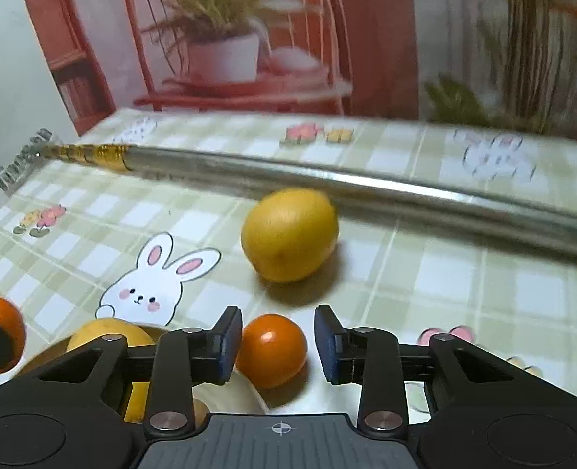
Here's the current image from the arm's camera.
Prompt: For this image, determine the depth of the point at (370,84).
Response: Depth: 54.8 centimetres.

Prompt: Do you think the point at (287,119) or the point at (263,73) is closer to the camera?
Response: The point at (287,119), I think.

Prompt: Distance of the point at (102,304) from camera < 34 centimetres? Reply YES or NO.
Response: YES

